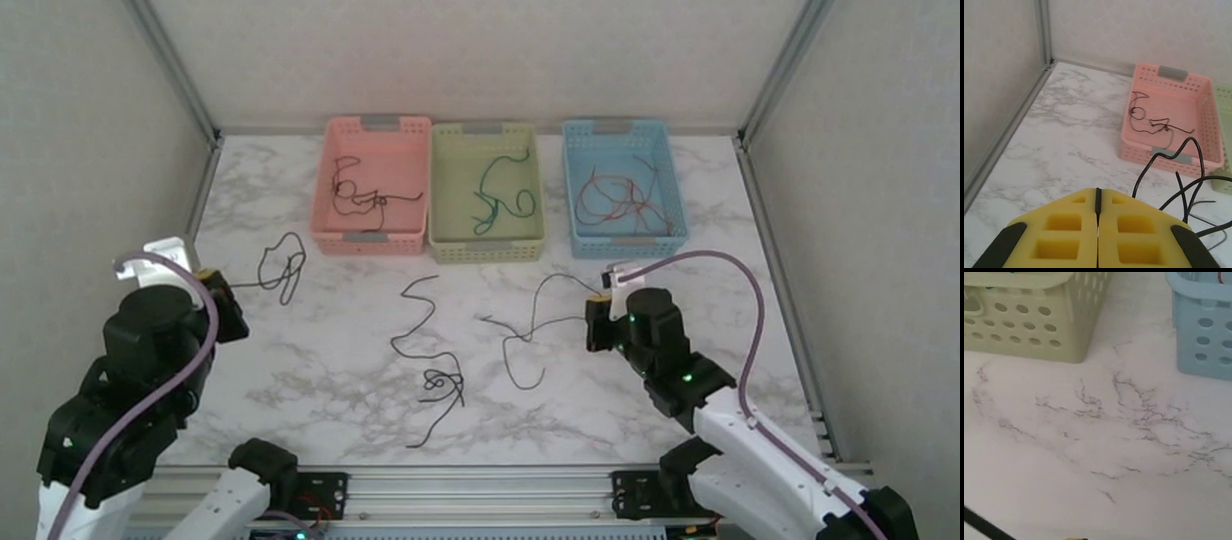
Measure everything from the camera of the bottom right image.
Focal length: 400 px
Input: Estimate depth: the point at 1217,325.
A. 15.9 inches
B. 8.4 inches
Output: B
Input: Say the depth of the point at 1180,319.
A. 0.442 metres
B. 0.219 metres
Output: B
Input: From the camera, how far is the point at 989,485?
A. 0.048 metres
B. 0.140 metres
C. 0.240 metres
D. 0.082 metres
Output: C
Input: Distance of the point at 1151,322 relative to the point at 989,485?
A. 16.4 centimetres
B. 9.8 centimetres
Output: A
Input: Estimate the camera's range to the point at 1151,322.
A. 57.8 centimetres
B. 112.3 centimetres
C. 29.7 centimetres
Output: C
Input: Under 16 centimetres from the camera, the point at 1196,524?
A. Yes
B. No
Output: B
